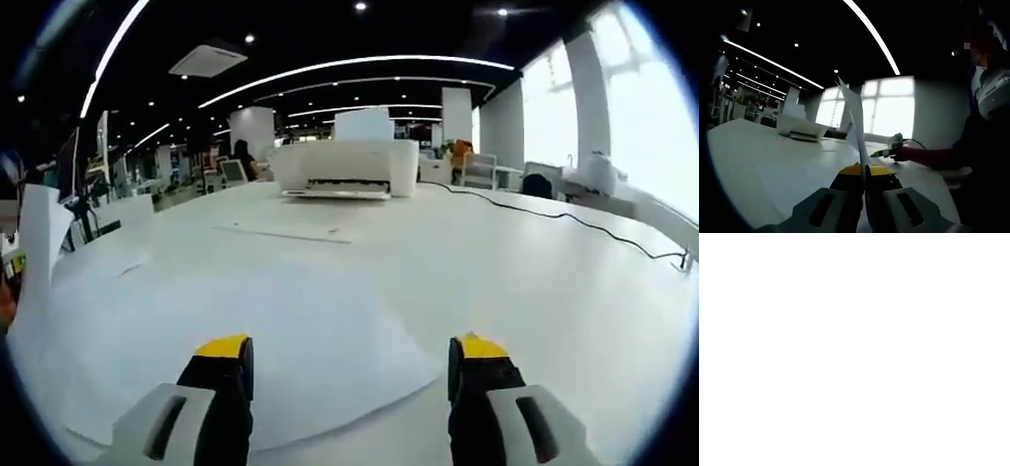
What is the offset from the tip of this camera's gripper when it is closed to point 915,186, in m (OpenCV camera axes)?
(0.155, 0.153, 0.097)

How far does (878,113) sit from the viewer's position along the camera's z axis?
2.887m

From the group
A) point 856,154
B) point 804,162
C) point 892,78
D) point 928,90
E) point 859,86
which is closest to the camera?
point 804,162

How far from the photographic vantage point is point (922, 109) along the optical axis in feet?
7.358

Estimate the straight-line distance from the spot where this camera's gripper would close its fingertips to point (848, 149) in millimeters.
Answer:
636

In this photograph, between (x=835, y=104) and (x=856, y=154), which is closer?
(x=856, y=154)

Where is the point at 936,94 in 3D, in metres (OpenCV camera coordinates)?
(1.879, -0.570, 2.112)

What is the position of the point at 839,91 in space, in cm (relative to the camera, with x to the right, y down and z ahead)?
(-101.6, -106.6, 411.5)

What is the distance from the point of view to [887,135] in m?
2.554

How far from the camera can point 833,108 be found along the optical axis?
3.988 m

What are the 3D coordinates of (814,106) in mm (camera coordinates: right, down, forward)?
(-2505, -513, 4851)

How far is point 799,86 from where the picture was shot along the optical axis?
458.2 centimetres

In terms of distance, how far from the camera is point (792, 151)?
0.322 m

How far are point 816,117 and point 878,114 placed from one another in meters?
3.177

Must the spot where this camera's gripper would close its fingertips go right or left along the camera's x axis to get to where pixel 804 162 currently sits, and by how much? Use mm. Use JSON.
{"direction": "left", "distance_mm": 188}

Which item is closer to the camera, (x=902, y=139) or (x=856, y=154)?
(x=902, y=139)

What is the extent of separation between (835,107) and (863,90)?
51.01 inches

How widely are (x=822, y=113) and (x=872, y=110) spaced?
248.1 cm

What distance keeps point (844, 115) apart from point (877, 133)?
1429 mm

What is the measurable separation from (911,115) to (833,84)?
3655mm

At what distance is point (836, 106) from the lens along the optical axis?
3911 millimetres

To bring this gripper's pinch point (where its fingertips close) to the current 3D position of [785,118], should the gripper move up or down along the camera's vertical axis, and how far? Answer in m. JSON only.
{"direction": "up", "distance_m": 0.042}

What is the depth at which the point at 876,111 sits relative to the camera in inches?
115.00

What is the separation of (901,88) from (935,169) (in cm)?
266.8

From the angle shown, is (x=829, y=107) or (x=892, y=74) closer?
(x=892, y=74)

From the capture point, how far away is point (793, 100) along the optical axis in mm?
4724

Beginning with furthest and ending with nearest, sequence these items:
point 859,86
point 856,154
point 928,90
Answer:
point 859,86 → point 928,90 → point 856,154
